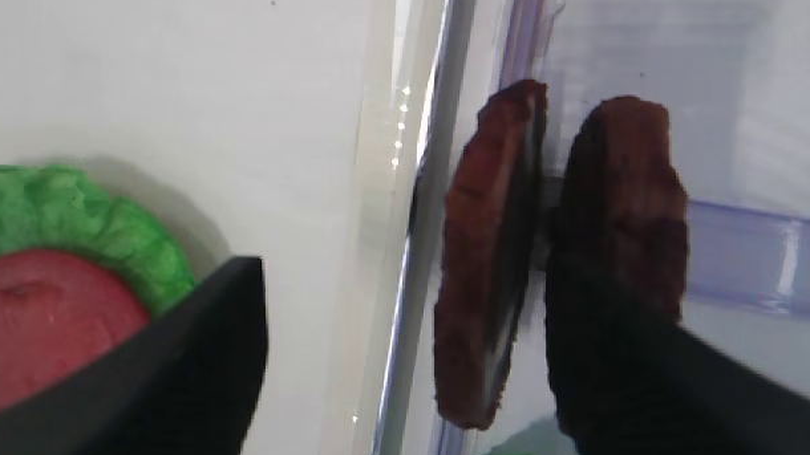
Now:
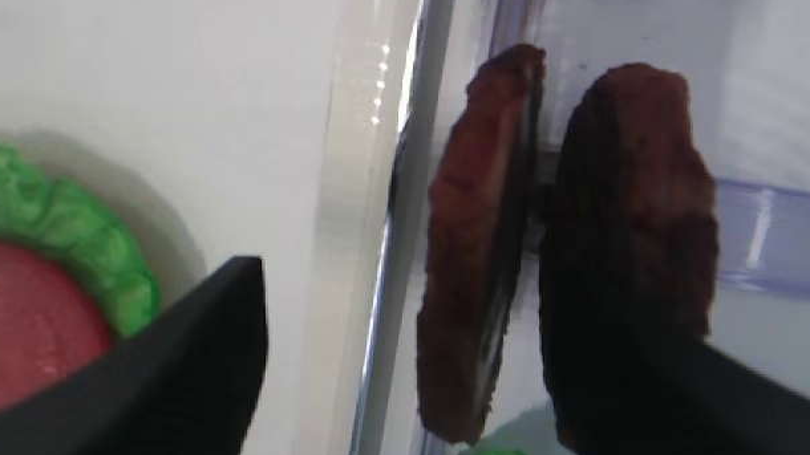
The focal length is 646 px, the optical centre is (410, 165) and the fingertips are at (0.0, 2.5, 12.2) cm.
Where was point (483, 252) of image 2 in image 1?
[490, 249]
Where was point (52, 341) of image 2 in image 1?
[109, 342]
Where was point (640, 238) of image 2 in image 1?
[622, 238]
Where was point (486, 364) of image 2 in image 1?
[495, 356]
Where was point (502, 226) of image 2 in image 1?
[507, 230]
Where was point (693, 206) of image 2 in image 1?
[667, 212]
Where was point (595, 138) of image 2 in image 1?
[591, 161]
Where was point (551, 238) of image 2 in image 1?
[555, 251]
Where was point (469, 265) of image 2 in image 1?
[477, 260]
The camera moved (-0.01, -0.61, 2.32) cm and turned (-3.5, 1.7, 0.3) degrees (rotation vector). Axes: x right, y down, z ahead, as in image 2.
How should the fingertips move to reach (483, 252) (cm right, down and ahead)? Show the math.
In image 1: (490, 249)
Lens distortion: small
Corrected for the turn = (490, 249) rotated by (3.5, -1.7, -0.3) degrees = (471, 209)
Disparity in y = 209 - 252 = -43 px
Pixels from centre = 209 - 165 = 44 px
Depth = (focal length · move down - pixels from centre · move ahead) / disparity = (646 · (-0.61) - 44 · 2.32) / (-43) = (-394.06 - 102.08) / (-43) = -496.14 / (-43) = 11.5 cm
Right of the camera = (x - centre x) · depth / focal length = (483 - 410) · 11.5 / 646 = 1.3 cm
Down from the camera = (y - centre y) · depth / focal length = (252 - 165) · 11.5 / 646 = 1.5 cm
From the fingertips = (right, down, depth) - fingertips = (1.3, 1.5, 11.5) - (0.0, 2.5, 12.2) = (1.3, -1.0, -0.7) cm
Between the fingers? maybe
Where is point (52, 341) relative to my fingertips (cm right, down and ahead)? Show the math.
In image 1: (109, 342)
Lens distortion: small
Corrected for the turn = (109, 342) rotated by (3.5, -1.7, -0.3) degrees = (91, 304)
Disparity in x = 91 - 52 = 39 px
Pixels from centre = 91 - 410 = -319 px
Depth = (focal length · move right - pixels from centre · move ahead) / disparity = (646 · (-0.01) - (-319) · 2.32) / 39 = (-6.46 - (-740.08)) / 39 = 733.62 / 39 = 18.8 cm
Right of the camera = (x - centre x) · depth / focal length = (52 - 410) · 18.8 / 646 = -10.4 cm
Down from the camera = (y - centre y) · depth / focal length = (341 - 165) · 18.8 / 646 = 5.1 cm
From the fingertips = (right, down, depth) - fingertips = (-10.4, 5.1, 18.8) - (0.0, 2.5, 12.2) = (-10.4, 2.6, 6.6) cm
Between the fingers? no
